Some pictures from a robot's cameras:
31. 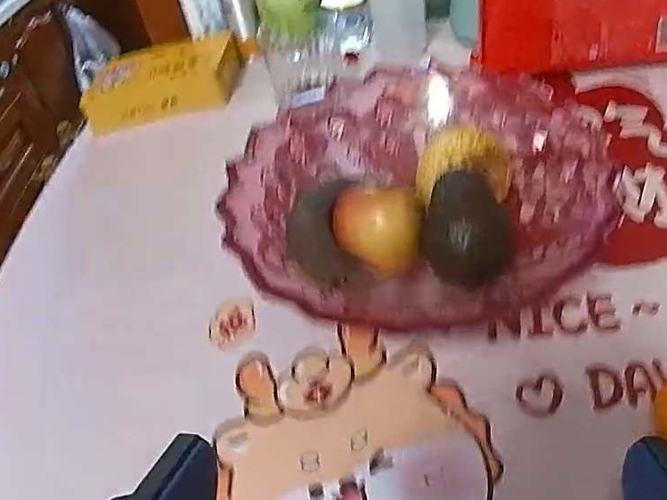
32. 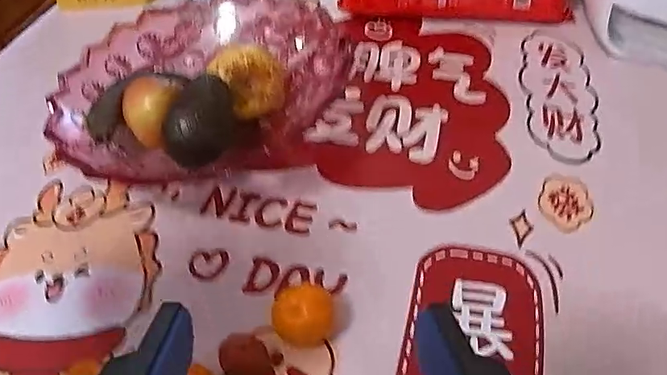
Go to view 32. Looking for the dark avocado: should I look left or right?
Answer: left
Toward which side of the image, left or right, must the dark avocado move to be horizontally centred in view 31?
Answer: left
